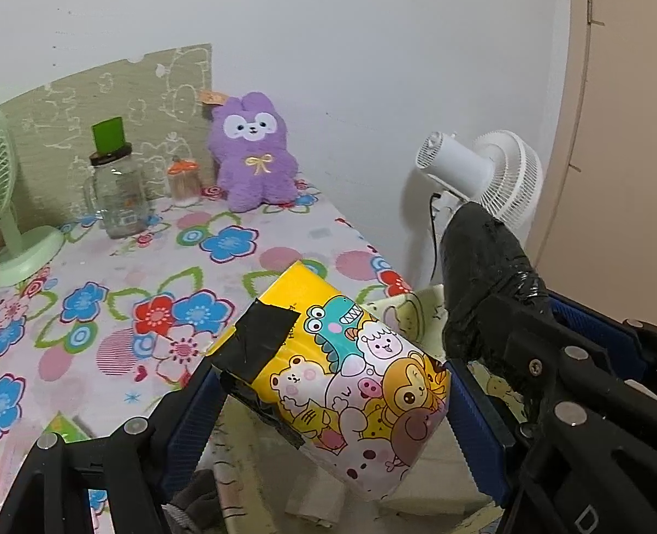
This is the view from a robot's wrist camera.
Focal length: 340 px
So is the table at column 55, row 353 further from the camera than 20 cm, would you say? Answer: Yes.
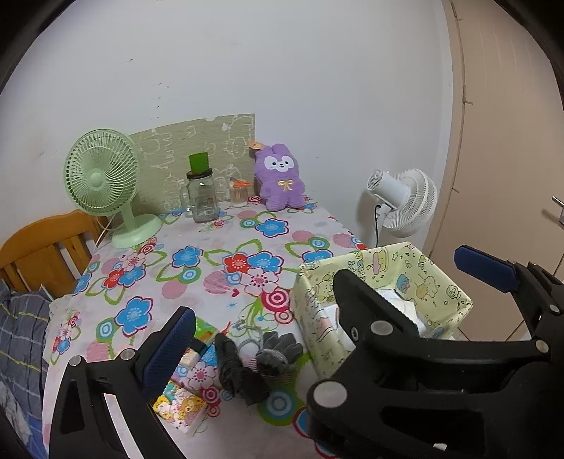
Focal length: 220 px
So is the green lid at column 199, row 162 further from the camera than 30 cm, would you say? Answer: Yes.
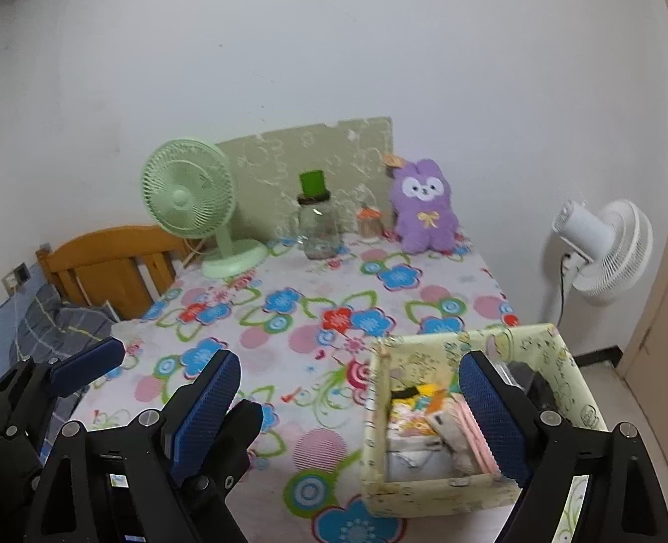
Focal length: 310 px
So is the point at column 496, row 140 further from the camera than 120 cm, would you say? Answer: No.
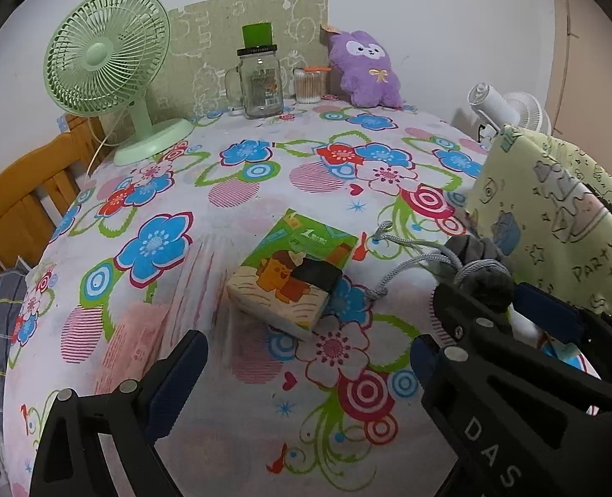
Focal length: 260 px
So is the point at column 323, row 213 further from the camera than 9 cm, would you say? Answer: Yes.
